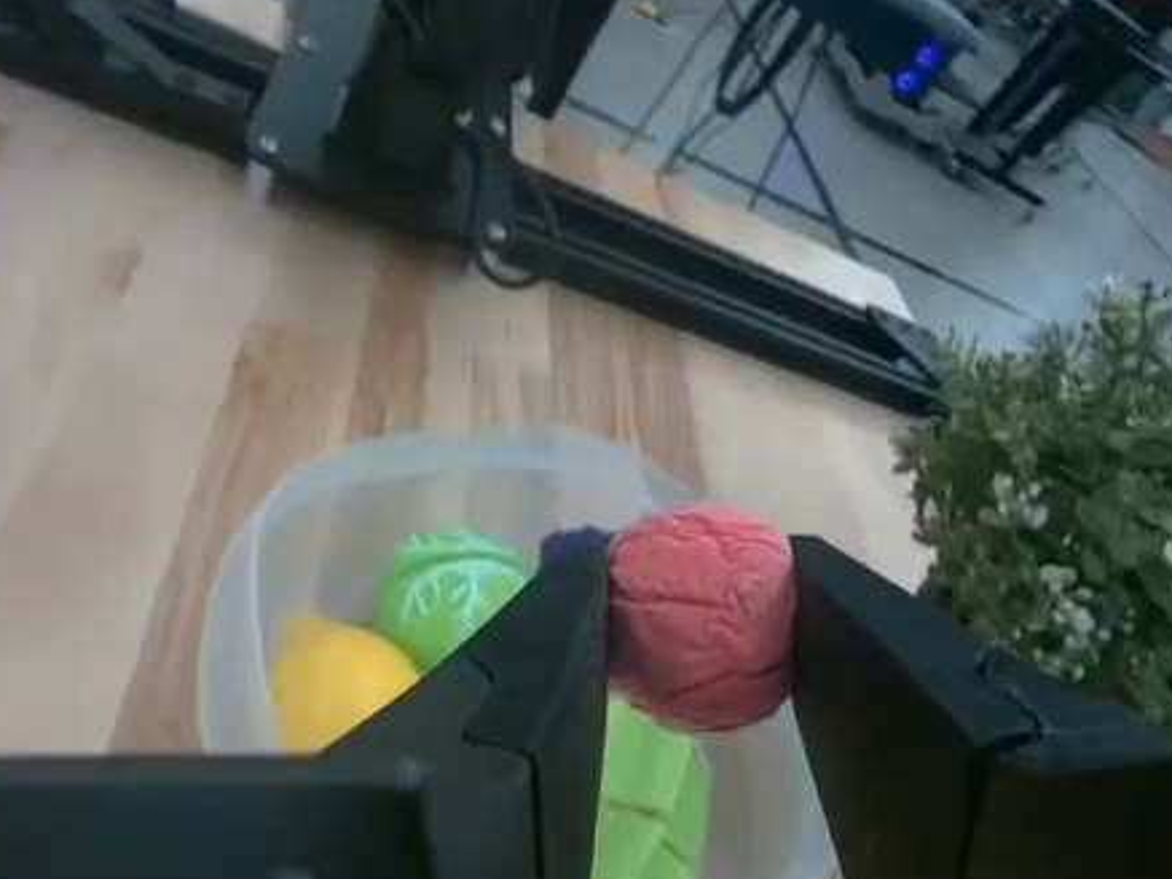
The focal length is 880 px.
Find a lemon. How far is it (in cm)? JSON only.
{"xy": [344, 671], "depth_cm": 21.4}
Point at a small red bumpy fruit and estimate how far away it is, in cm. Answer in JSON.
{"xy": [701, 561], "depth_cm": 9.9}
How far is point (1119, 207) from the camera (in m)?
4.689
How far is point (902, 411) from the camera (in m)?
0.556
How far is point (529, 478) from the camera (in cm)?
30.9
